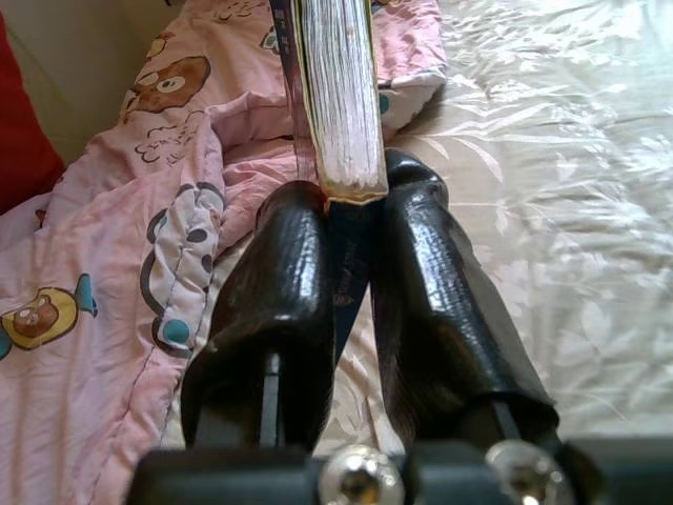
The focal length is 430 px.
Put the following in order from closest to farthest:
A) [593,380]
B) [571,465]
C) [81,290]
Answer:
1. [571,465]
2. [593,380]
3. [81,290]

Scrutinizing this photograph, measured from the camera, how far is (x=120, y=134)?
746 millimetres

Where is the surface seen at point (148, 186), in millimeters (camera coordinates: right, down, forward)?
(-246, -84, 557)

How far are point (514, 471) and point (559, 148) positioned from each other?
595 millimetres

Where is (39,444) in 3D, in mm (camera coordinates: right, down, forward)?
(-261, 173, 370)

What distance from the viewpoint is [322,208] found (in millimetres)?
77

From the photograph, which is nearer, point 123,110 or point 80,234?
point 80,234

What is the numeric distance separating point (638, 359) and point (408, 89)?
43.3cm

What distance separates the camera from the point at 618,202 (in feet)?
1.581

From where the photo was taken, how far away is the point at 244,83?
74.5cm

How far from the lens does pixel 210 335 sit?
7.9 cm

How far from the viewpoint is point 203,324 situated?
46.8 cm

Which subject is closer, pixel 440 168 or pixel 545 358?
pixel 545 358

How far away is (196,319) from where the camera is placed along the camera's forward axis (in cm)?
45.8

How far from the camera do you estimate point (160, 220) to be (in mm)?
501

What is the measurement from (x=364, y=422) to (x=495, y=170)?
36.6cm

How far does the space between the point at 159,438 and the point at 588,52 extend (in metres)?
0.820

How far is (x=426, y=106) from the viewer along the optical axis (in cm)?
65.9

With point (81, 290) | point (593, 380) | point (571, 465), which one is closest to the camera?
point (571, 465)

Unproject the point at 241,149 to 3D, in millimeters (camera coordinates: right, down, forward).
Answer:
(-132, -144, 601)

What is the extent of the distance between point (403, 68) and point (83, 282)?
56.5 cm

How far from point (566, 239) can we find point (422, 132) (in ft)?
0.863

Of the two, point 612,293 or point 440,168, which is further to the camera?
point 440,168
